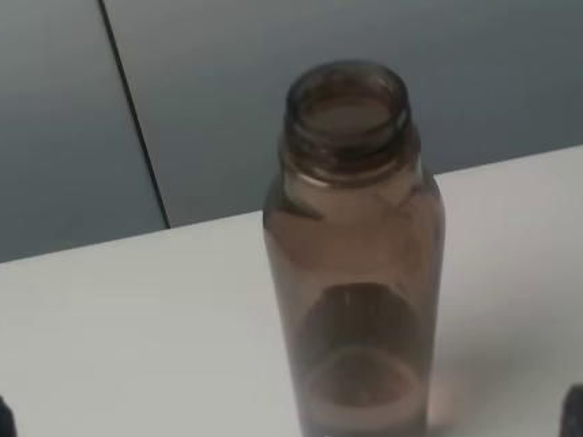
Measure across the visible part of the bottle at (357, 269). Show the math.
Physical size ≈ 6.1 cm
Edge pixels: (271, 269), (440, 269)
Size in pixels = 440 − 271 = 169 px
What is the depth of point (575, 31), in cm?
66.8
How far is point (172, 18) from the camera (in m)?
0.581
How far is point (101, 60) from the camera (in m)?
0.577
